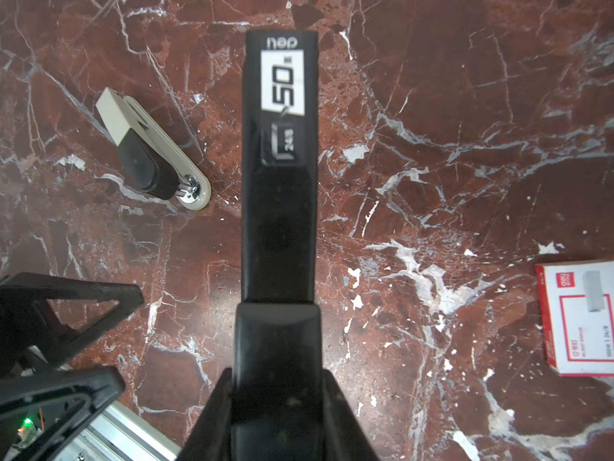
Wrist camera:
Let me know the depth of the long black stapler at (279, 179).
3.1 in from the camera.
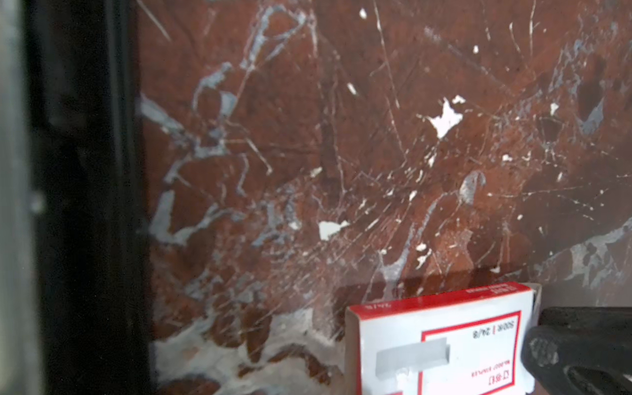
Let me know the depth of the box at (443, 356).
3.8 in from the camera.
